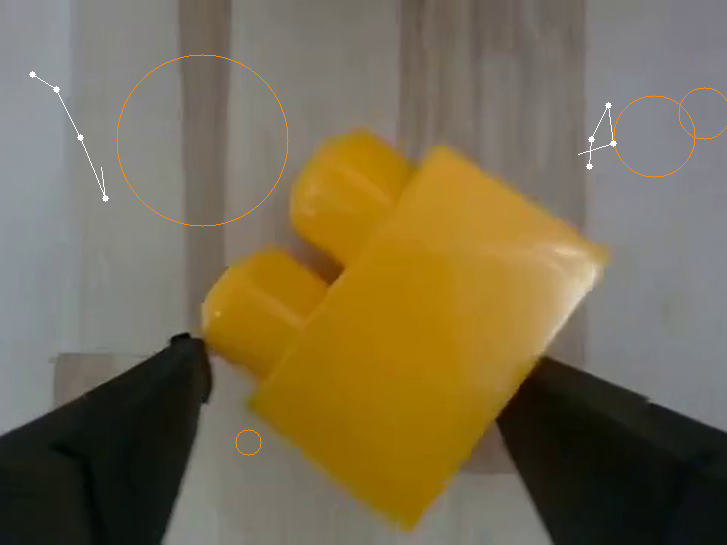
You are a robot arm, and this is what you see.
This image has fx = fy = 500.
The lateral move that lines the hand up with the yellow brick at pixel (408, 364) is 0.7 cm right.
